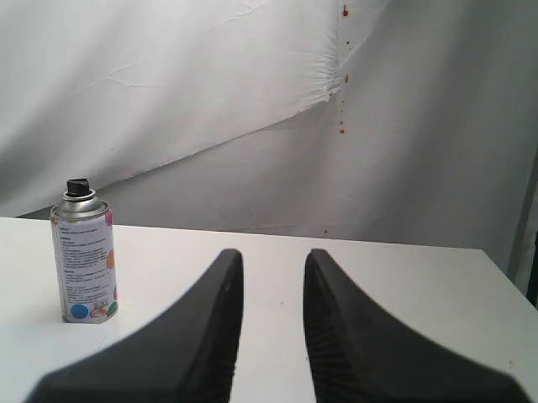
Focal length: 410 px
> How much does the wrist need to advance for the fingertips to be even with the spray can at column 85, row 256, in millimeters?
291 mm
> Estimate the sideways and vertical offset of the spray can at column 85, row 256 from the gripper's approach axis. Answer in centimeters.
19.3 cm to the left; 15.3 cm down
